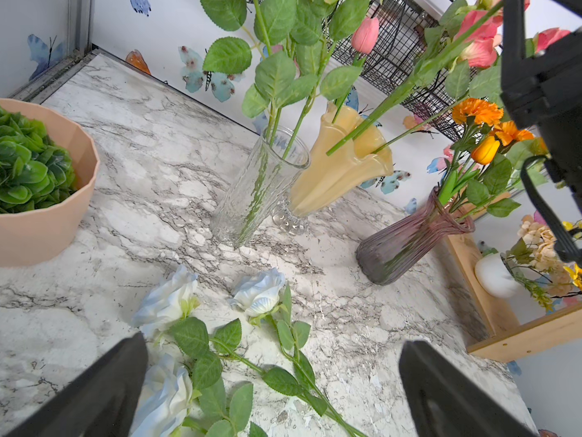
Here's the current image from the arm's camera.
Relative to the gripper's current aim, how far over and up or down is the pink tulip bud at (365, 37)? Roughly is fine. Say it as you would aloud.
thirteen centimetres to the right; ten centimetres up
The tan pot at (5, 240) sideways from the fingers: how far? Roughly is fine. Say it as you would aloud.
twenty-four centimetres to the left
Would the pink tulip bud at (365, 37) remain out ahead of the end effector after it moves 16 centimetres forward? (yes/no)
yes
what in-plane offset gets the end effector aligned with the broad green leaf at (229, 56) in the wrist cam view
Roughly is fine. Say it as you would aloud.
four centimetres to the left; eight centimetres up
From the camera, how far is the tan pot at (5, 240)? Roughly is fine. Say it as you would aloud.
twenty-five centimetres
